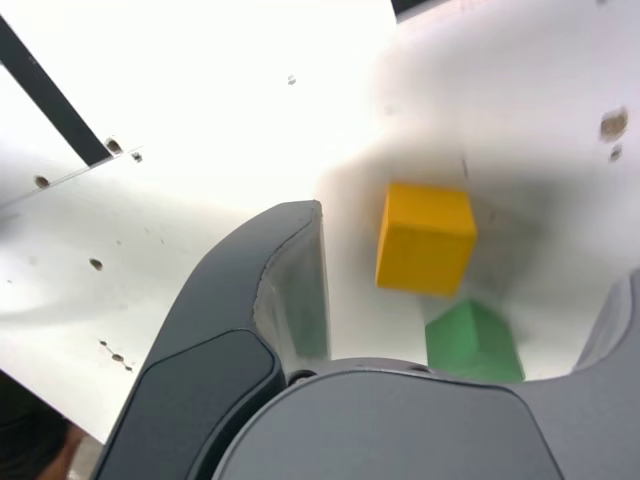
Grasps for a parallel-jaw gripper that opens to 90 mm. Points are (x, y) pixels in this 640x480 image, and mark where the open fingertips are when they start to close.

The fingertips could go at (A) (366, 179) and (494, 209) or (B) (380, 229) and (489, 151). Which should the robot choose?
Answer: A

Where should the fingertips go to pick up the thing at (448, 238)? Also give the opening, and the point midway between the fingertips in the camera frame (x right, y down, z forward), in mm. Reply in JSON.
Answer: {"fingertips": [[360, 218], [478, 236]], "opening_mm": 63, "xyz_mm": [55, -7, 208]}

